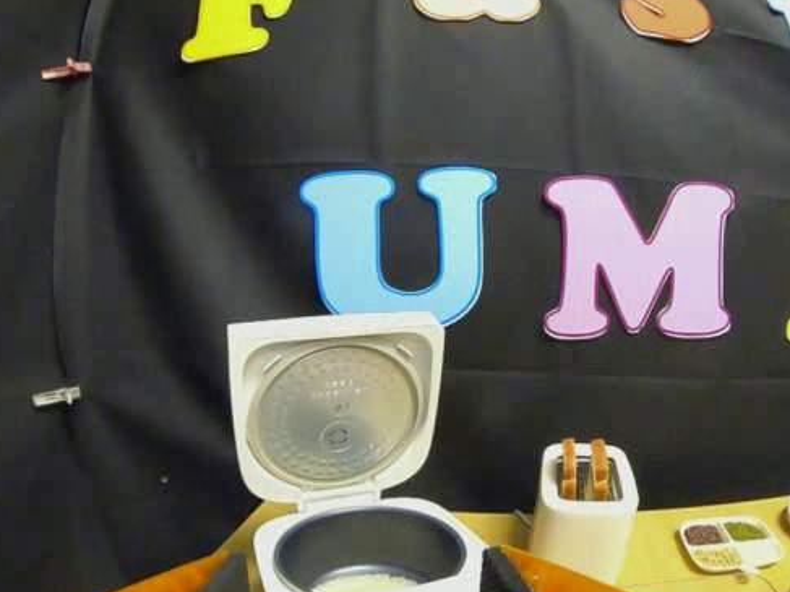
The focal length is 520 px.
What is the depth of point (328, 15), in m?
0.801
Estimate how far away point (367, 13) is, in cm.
79.2
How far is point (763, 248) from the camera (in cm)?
66.1
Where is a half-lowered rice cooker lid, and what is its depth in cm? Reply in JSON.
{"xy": [333, 373], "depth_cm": 55.1}
